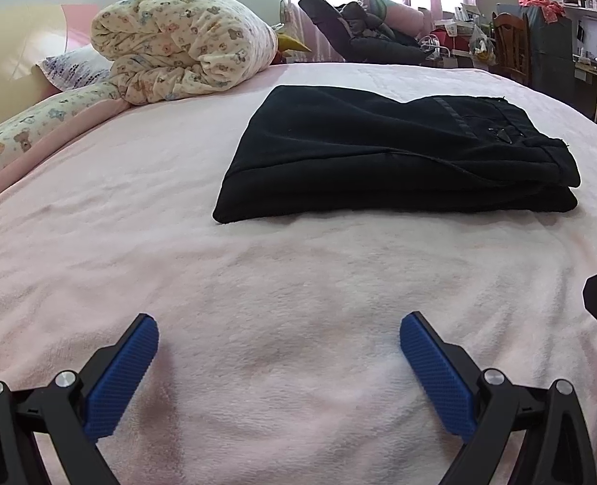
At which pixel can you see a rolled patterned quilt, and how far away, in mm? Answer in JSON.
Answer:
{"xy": [181, 47], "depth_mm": 623}

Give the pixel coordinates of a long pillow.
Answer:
(12,152)

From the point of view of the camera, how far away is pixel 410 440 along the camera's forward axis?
0.078 metres

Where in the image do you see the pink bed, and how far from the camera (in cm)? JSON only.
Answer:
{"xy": [281, 296], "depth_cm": 13.4}

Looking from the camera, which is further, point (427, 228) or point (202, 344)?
point (427, 228)

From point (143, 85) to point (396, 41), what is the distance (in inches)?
58.86

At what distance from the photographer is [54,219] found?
22.0 cm

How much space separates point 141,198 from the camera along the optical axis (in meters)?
0.236

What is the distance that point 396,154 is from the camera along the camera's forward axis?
174 millimetres

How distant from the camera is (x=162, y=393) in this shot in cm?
9.5

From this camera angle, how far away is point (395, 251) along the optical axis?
5.98 inches

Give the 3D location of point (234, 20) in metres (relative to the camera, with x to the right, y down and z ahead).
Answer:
(-0.161, -0.592, 0.610)

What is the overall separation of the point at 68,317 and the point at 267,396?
11.9 centimetres

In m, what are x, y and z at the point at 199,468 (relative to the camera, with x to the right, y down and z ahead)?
(-0.032, 0.076, 0.073)

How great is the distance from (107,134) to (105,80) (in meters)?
0.345

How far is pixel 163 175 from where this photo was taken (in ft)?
0.892

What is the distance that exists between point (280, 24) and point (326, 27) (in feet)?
2.160

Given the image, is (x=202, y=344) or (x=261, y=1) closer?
(x=202, y=344)

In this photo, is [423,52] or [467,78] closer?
[467,78]

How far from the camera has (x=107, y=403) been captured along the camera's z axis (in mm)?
63
